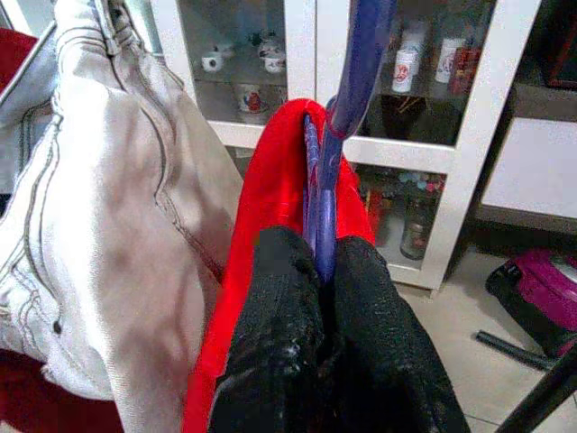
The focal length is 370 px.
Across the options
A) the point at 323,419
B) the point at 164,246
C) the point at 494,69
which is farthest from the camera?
the point at 494,69

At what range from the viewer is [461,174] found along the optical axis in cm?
78.4

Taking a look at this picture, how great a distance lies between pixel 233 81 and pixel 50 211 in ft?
2.47

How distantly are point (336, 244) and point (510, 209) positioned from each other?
0.86 m

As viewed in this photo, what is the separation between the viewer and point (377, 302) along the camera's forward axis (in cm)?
6.7

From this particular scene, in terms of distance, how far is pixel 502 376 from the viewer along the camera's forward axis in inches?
34.13

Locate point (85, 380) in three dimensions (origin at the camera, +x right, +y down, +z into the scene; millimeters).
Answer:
(-115, 95, 207)

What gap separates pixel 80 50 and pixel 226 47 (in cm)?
81.8

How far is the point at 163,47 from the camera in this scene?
822 millimetres

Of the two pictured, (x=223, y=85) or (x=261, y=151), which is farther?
(x=223, y=85)

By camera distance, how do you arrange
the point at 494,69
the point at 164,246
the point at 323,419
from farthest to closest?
the point at 494,69 > the point at 164,246 > the point at 323,419

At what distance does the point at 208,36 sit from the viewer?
0.87 metres

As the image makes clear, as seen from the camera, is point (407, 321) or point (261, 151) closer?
point (407, 321)

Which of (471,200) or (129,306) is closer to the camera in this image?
(129,306)

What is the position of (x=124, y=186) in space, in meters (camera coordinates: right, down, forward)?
(-0.085, -0.014, 0.191)

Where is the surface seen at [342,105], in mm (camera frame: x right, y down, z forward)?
(10, -19, 67)

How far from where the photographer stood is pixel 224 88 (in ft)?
2.98

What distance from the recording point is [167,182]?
228 millimetres

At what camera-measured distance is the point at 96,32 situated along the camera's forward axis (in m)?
0.20

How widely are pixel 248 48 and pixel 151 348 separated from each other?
0.94 meters

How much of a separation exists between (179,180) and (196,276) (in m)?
0.06

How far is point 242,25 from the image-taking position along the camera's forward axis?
945 mm

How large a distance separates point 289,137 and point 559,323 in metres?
0.96
